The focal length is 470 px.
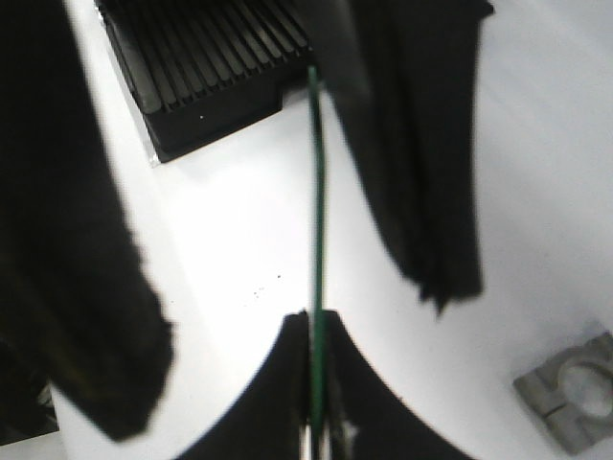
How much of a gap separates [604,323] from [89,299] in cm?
25.7

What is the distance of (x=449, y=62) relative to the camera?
0.217 feet

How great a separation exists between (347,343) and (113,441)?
0.664 feet

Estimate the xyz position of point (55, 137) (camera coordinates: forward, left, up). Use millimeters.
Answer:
(68, 36, 12)

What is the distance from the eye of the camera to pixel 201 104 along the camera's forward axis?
0.311m

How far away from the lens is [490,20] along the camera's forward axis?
0.355m

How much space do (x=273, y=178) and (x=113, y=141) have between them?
0.409 ft

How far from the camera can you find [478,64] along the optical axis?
33.6cm

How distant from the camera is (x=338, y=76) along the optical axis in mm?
75

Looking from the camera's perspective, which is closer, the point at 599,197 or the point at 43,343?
the point at 43,343

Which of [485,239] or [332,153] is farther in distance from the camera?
[332,153]

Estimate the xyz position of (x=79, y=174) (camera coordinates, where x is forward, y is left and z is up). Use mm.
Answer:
(74, 35, 7)

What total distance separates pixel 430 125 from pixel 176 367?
227 mm

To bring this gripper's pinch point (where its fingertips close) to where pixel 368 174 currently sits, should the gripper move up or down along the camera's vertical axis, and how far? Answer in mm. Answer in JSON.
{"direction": "up", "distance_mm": 39}

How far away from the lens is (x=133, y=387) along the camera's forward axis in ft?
0.300

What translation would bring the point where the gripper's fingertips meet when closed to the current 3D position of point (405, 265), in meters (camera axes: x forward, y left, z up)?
(-0.021, -0.018, 0.022)

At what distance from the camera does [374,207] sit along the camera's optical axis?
0.089 metres

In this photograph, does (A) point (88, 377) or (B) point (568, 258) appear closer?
(A) point (88, 377)

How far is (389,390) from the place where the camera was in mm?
79

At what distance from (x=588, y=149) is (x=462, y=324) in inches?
5.51

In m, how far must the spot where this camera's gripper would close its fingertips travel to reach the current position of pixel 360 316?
0.147

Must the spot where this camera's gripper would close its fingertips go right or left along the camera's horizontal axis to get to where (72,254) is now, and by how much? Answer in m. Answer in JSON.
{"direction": "left", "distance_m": 0.035}

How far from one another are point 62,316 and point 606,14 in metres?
0.411

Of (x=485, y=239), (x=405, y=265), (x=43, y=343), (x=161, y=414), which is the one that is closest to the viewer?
(x=43, y=343)

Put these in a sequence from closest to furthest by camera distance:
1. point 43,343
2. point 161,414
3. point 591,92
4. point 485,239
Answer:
1. point 43,343
2. point 161,414
3. point 485,239
4. point 591,92

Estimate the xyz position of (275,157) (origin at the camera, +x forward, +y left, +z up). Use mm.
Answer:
(318, 19, 42)

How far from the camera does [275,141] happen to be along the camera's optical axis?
325 mm
